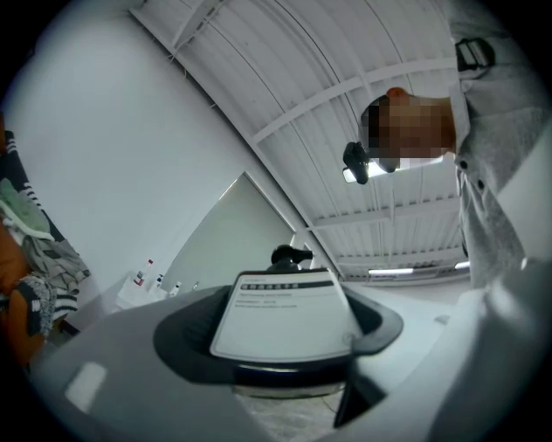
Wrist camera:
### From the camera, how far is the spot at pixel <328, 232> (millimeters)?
2841mm

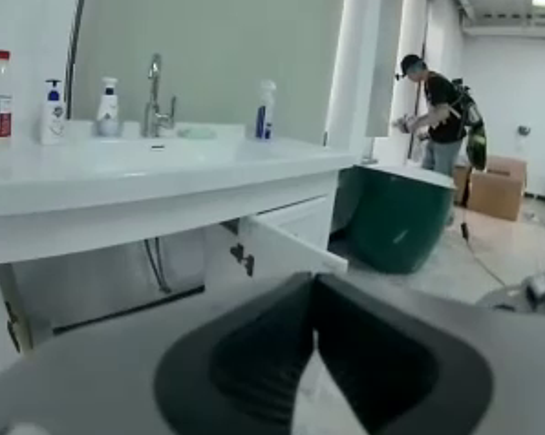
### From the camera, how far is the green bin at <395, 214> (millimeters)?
1349mm

